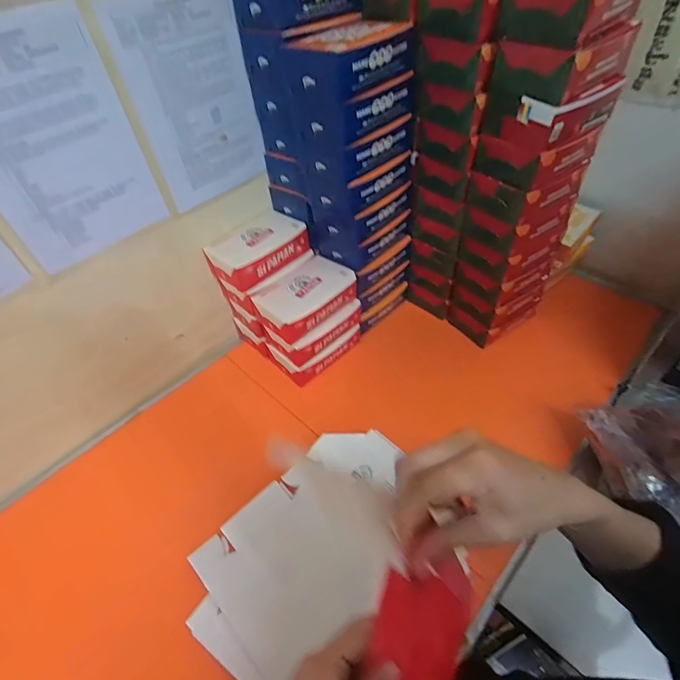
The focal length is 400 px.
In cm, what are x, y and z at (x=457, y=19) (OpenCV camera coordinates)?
(15.9, -43.1, 54.1)

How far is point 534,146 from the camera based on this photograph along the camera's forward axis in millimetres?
580

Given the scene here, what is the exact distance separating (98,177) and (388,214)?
480 mm

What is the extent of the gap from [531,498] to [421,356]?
0.78 m

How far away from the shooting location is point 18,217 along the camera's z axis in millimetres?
546

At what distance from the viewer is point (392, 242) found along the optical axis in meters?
0.83

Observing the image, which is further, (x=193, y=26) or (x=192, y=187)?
(x=192, y=187)

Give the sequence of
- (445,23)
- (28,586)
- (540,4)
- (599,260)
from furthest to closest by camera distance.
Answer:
(599,260)
(28,586)
(445,23)
(540,4)

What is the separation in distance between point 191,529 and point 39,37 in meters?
0.93

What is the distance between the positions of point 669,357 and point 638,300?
36.6 centimetres

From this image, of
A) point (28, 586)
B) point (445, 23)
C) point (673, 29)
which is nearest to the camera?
point (445, 23)

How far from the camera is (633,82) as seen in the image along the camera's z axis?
748 millimetres

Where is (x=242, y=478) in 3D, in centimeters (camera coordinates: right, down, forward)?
(-24.4, 34.5, 100.5)

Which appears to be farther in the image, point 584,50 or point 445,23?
point 445,23

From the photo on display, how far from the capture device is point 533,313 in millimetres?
888

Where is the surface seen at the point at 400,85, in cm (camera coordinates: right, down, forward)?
(9.4, -39.4, 62.2)

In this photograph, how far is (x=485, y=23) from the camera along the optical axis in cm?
52.2

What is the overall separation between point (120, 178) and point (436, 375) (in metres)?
0.77

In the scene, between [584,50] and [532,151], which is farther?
[532,151]

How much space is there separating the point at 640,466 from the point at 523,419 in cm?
28.4

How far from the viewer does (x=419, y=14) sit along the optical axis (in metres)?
0.58

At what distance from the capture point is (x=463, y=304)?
875mm

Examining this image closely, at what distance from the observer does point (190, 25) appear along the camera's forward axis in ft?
1.92
